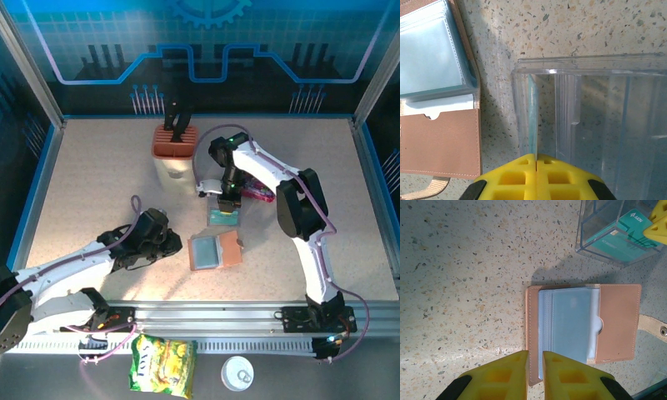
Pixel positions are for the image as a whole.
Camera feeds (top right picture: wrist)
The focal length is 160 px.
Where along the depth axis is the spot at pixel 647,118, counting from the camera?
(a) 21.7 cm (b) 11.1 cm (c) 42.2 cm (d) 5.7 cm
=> b
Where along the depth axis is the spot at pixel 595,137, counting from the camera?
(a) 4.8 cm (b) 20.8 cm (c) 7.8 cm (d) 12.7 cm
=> d
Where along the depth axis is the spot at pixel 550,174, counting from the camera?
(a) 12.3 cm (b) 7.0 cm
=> b
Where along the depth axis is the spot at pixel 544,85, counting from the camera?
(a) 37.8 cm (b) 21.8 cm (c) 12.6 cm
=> c
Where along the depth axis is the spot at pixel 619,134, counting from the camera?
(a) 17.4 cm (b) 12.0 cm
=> b
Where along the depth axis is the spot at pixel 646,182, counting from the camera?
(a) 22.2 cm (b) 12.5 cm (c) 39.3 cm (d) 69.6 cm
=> b
